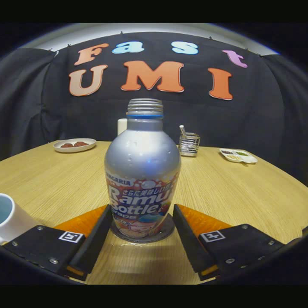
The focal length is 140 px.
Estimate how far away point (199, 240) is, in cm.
7.4
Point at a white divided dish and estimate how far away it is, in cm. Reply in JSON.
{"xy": [239, 156], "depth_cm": 44.8}
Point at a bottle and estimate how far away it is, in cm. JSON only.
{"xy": [142, 179], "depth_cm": 9.6}
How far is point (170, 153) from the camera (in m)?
0.100
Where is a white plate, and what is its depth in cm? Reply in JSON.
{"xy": [75, 145], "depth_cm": 57.2}
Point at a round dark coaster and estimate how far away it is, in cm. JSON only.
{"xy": [166, 233], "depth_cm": 14.8}
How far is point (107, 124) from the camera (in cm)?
76.5
